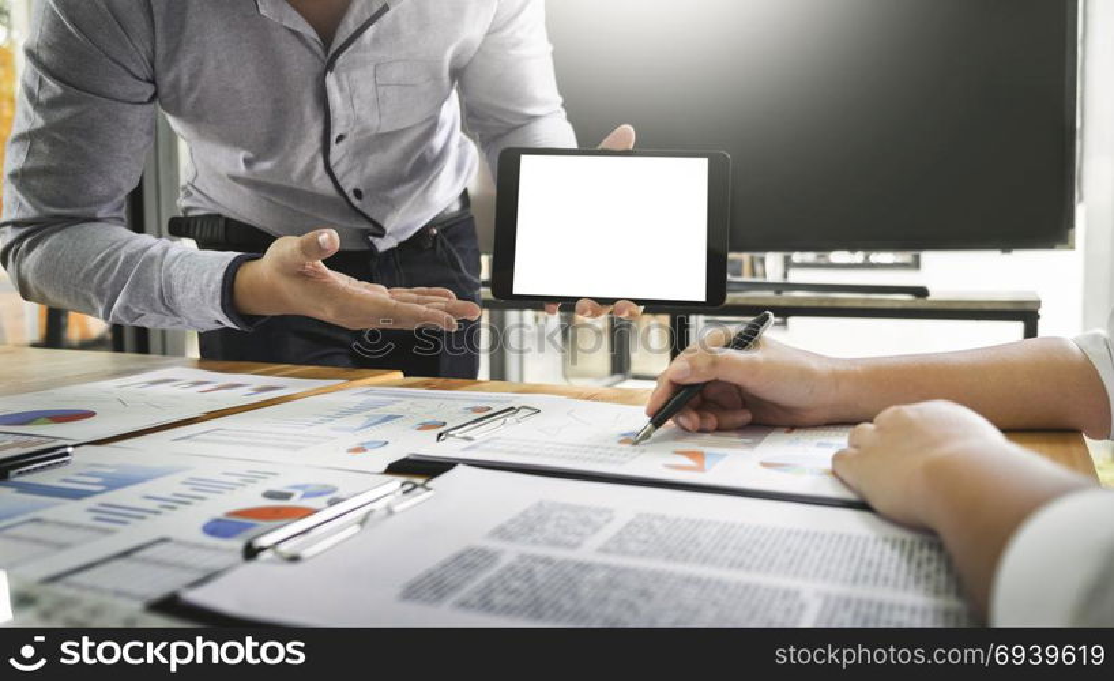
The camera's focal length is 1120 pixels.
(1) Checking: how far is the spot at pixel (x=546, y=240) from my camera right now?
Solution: about 0.840 metres
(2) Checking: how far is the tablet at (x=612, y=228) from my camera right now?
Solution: about 0.826 metres
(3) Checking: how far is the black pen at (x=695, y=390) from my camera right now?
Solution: about 0.658 metres
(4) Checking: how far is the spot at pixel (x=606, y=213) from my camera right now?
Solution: about 0.827 metres
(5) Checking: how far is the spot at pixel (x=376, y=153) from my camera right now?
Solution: about 0.986 metres
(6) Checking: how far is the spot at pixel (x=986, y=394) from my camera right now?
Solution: about 0.654 metres
